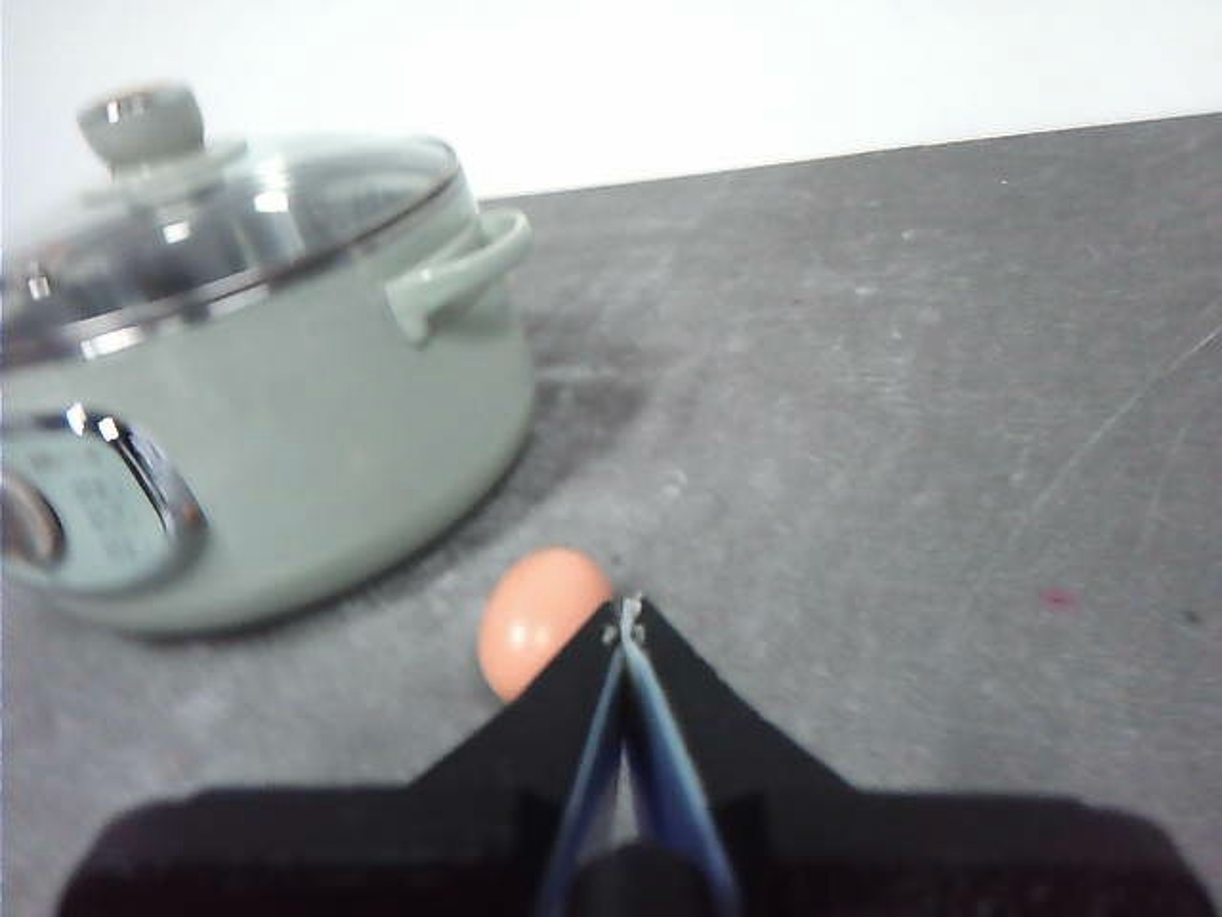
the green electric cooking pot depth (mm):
293
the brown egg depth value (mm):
280
